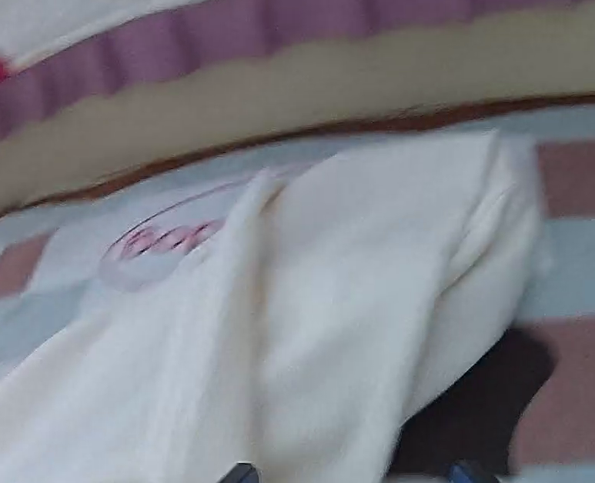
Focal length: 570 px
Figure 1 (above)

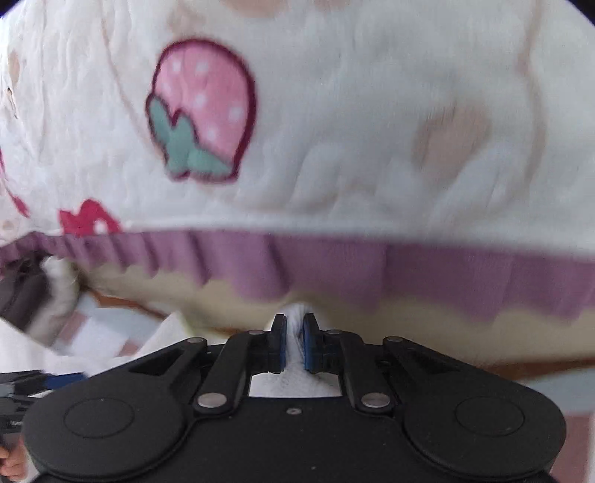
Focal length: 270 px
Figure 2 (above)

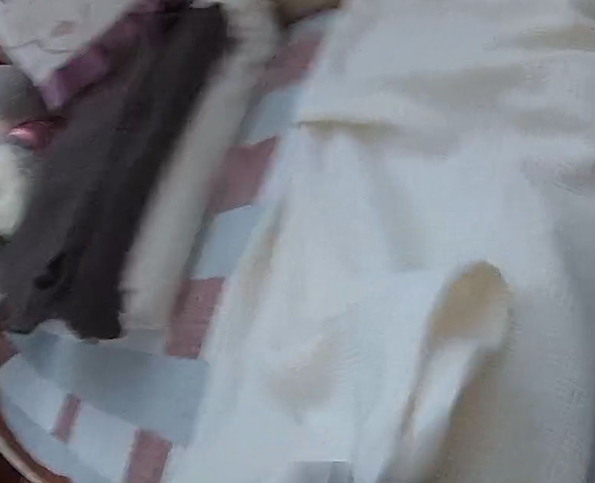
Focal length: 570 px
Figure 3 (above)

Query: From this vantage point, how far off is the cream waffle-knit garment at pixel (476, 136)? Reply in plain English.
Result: 27cm.
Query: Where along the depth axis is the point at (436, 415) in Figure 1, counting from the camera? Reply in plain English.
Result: Somewhere near 21cm.
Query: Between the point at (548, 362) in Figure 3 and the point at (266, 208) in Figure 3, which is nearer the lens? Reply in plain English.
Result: Looks like the point at (548, 362) in Figure 3.
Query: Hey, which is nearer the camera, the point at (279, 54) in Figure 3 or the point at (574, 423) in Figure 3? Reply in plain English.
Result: The point at (574, 423) in Figure 3 is closer.
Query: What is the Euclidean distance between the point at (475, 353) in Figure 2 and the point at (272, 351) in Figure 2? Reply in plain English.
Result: roughly 13cm
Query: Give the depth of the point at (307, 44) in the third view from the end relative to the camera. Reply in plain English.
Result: Depth: 34cm.
